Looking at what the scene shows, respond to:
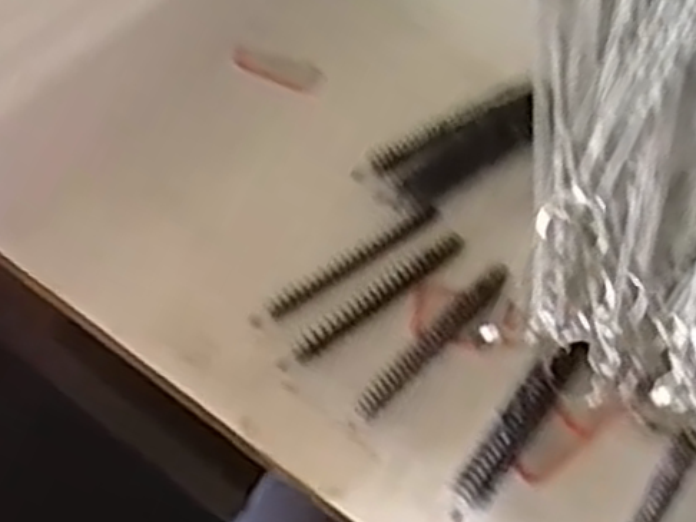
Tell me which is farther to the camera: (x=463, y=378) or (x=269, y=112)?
(x=269, y=112)

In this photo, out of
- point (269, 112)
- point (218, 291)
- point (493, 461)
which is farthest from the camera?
point (269, 112)

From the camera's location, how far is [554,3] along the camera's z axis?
1.457ft

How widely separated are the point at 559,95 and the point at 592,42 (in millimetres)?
28

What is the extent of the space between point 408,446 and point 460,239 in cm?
8.8

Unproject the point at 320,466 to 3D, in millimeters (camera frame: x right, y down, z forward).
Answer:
(-10, 72, 378)

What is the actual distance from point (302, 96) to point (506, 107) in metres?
0.084

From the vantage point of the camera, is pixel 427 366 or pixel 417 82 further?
pixel 417 82

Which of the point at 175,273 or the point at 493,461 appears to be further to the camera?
the point at 175,273

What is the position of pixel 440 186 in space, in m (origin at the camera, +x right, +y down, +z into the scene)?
(0.036, -0.029, 0.426)

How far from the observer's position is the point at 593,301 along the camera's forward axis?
38.4cm

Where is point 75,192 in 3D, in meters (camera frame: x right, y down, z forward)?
(-0.107, -0.027, 0.429)

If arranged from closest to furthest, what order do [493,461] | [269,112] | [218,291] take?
[493,461]
[218,291]
[269,112]

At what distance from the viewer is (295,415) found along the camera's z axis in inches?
15.18

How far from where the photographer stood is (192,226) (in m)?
0.423

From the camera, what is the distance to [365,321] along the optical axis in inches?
15.67

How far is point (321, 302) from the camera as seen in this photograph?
40.0cm

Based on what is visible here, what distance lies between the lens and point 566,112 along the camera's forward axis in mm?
420

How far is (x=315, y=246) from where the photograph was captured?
0.412 meters

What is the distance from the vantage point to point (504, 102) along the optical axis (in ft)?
1.439

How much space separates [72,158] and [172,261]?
2.21 inches

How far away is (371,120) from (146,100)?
0.091 m

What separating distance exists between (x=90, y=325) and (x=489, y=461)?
155 mm
